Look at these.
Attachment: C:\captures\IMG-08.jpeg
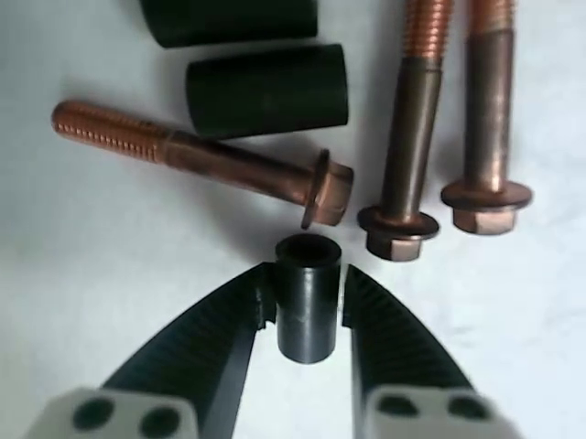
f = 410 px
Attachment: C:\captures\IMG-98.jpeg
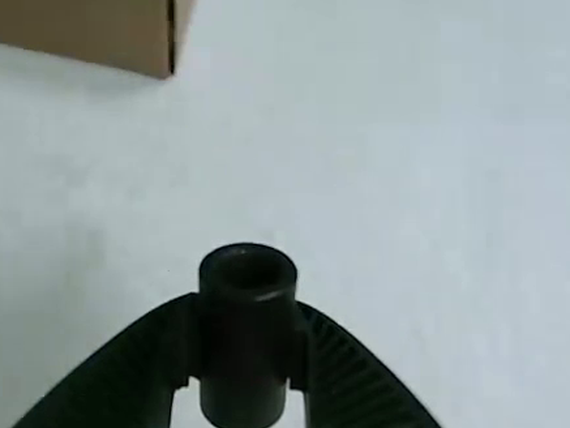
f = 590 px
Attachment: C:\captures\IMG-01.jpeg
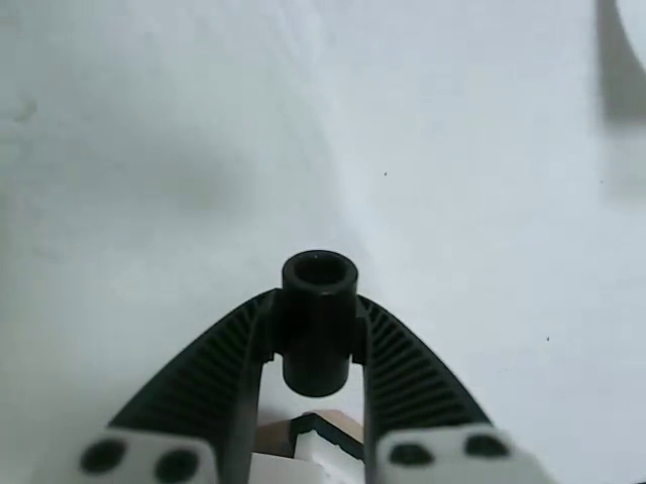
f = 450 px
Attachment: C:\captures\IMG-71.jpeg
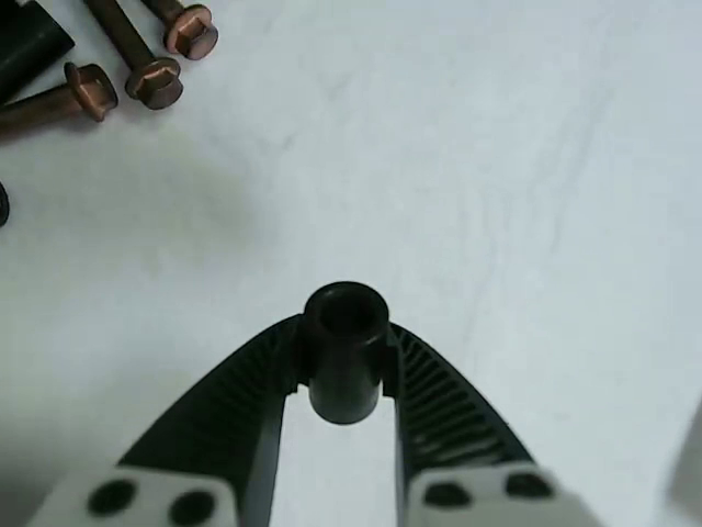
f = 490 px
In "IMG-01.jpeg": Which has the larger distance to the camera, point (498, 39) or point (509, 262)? point (509, 262)
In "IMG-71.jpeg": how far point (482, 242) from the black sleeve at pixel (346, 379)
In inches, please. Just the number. 4.4
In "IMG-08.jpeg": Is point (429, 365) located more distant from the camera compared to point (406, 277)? Nope
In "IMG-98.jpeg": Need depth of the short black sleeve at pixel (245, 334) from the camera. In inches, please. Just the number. 4.6
